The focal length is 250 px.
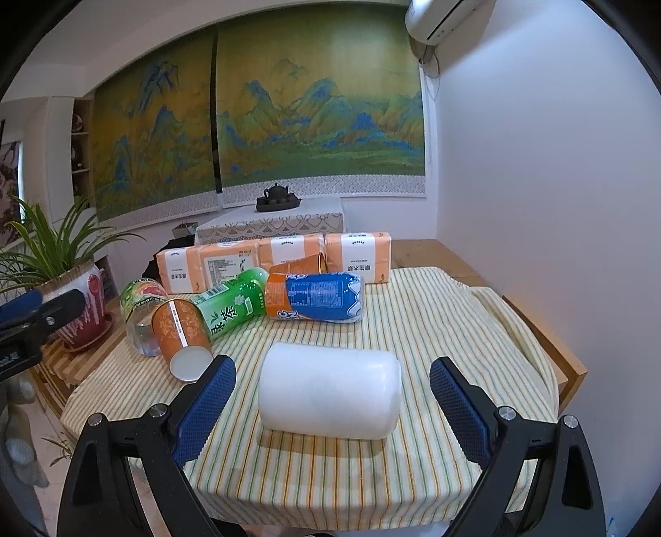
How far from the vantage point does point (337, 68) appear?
50.02 inches

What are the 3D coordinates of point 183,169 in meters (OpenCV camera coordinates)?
(-1.130, -0.889, 1.552)

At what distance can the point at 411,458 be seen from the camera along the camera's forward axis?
0.160 meters

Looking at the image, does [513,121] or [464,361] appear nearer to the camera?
[464,361]

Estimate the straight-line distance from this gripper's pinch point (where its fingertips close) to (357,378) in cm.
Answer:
4.5

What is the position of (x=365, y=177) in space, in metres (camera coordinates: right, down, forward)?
(0.233, -0.750, 1.634)

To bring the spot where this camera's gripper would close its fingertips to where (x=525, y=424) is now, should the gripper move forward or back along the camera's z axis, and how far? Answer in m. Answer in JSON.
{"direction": "back", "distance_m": 0.074}

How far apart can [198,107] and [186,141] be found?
28.4 centimetres

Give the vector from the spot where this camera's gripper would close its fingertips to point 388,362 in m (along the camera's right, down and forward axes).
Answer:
(0.039, 0.017, 0.044)

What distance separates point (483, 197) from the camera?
1.080 metres

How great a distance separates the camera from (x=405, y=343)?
0.972 feet

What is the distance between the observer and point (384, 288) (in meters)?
0.433

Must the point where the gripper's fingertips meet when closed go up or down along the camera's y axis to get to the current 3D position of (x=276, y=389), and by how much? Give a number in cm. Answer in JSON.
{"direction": "down", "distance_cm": 3.3}

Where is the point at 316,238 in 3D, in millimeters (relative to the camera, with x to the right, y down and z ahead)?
(-26, -81, 425)

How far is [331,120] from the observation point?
145.4cm

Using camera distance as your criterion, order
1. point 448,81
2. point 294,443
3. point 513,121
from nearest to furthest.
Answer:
1. point 294,443
2. point 513,121
3. point 448,81

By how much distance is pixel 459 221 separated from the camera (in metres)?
1.386

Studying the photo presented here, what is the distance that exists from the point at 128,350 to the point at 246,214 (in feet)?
3.742

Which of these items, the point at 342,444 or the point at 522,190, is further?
the point at 522,190

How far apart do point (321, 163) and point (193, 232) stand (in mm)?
1014

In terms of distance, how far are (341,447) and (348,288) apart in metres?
0.185

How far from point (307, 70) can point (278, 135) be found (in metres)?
0.545

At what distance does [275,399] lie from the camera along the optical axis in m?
0.160

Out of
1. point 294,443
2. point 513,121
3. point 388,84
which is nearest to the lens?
point 294,443

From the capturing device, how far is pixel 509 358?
0.242m

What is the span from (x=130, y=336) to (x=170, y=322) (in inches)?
3.04

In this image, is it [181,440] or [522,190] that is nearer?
[181,440]
